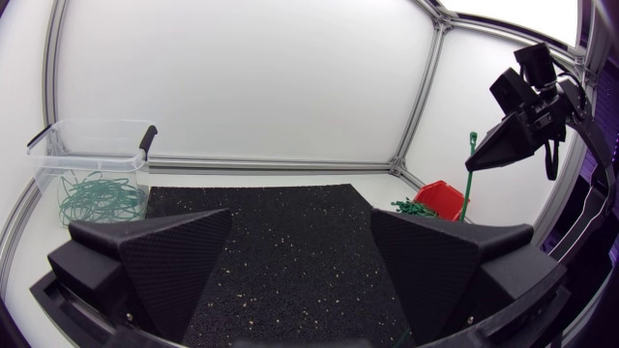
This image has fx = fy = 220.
The depth at the point at 404,144 is ninety-three centimetres.
Measured from the camera, the point at 453,141 is seventy-four centimetres away.
The real-world distance between the point at 244,287 and the point at 404,144 is approximately eighty-nine centimetres.
